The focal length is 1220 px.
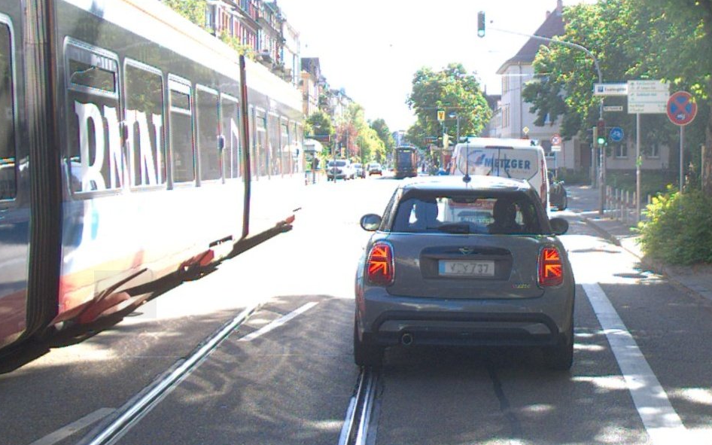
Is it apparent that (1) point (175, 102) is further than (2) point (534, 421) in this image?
Yes

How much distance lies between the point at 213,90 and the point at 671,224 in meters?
8.40

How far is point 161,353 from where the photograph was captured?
410 inches

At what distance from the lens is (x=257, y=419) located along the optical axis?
7.54 m

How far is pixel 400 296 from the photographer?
895 cm

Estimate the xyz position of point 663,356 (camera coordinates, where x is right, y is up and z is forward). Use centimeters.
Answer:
(260, -109, 1016)

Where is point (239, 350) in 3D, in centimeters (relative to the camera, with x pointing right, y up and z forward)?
(-96, -102, 1040)

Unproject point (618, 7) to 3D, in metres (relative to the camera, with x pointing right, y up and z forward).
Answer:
(12.57, 9.82, 57.25)

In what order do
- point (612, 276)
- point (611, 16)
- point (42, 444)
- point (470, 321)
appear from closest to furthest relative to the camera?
point (42, 444)
point (470, 321)
point (612, 276)
point (611, 16)

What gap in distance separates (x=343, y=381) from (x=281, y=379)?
0.46 meters

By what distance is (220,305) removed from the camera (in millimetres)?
13754

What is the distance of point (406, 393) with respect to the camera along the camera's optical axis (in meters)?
8.39

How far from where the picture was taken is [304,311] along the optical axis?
13.1m

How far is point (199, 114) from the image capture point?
635 inches

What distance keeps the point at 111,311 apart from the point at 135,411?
3.88 m

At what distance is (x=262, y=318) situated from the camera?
40.8 ft

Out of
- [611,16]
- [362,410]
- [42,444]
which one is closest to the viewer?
[42,444]

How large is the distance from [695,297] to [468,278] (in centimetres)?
731

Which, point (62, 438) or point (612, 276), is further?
point (612, 276)

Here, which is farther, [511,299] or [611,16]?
[611,16]

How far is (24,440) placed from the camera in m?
7.12

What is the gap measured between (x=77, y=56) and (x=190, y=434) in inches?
174

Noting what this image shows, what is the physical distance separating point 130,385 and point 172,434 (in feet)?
5.84
